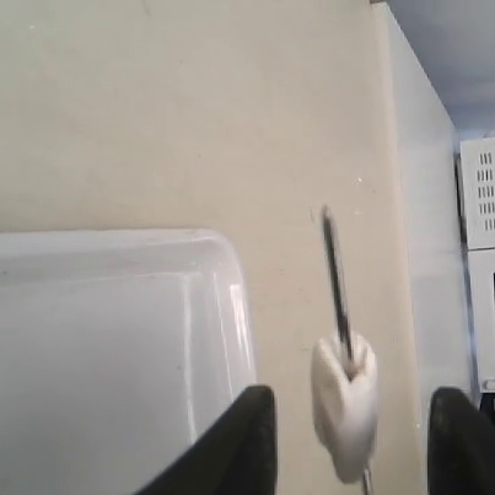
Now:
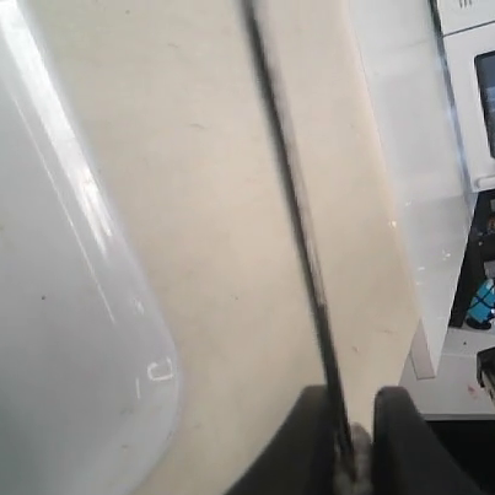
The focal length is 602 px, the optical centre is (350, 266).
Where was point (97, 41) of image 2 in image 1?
[263, 293]
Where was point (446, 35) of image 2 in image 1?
[471, 250]
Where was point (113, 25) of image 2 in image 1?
[272, 280]
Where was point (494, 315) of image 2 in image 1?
out of view
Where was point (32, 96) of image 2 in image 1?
[234, 344]
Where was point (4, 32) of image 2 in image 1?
[228, 302]
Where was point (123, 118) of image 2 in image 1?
[267, 349]
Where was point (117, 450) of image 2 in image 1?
out of view
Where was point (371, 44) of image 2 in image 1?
[416, 265]
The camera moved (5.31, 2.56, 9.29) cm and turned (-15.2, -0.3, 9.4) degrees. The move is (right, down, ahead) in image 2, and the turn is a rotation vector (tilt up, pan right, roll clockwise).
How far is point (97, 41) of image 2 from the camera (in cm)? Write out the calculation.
In image 1: (263, 293)
Lens distortion: small
With the camera's turn undone = (263, 293) rotated by (15.2, 0.3, -9.4) degrees = (257, 146)
Disparity in x = 257 - 97 = 160 px
Pixels from centre = 257 - 350 = -93 px
Depth = (focal length * move right - pixels from centre * move ahead) / disparity = (602 * 5.31 - (-93) * 9.29) / 160 = (3196.62 - (-863.97)) / 160 = 4060.59 / 160 = 25.4 cm
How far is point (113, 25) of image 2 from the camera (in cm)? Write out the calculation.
In image 1: (272, 280)
Lens distortion: small
With the camera's turn undone = (272, 280) rotated by (15.2, 0.3, -9.4) degrees = (263, 131)
Disparity in x = 263 - 113 = 150 px
Pixels from centre = 263 - 350 = -87 px
Depth = (focal length * move right - pixels from centre * move ahead) / disparity = (602 * 5.31 - (-87) * 9.29) / 150 = (3196.62 - (-808.23)) / 150 = 4004.85 / 150 = 26.7 cm
